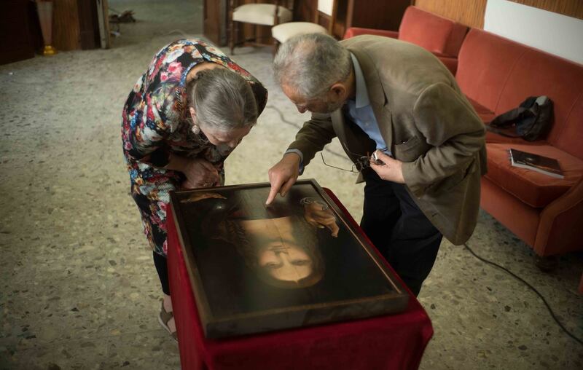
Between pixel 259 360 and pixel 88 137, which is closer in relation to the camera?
pixel 259 360

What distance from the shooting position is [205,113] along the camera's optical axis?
136cm

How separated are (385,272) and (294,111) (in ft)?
11.0

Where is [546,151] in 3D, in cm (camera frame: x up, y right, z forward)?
(18, 141, 294)

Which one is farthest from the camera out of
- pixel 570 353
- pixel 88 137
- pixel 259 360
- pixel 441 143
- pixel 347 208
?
pixel 88 137

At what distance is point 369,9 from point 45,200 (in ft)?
11.1

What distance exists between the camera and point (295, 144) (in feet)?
5.78

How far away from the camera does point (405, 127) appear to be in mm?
1516

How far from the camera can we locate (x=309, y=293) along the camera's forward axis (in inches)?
45.9

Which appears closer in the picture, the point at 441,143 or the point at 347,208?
the point at 441,143

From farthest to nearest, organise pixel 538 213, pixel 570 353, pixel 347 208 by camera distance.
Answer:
pixel 347 208 → pixel 538 213 → pixel 570 353

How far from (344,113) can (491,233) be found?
166 centimetres

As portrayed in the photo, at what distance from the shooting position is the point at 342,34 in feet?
18.4

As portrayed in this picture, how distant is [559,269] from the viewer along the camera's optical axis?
2.69 meters

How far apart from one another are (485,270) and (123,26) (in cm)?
577

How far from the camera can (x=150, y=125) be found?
1.55m

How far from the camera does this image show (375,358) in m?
1.21

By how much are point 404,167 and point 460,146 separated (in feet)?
0.55

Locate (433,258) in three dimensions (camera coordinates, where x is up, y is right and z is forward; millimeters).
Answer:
(-253, 492, 1836)

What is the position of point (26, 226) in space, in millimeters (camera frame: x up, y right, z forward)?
(-212, -1339, 2686)

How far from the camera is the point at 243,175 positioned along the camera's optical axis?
3365 millimetres

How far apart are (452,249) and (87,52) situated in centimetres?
447

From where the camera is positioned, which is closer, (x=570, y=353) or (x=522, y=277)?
(x=570, y=353)
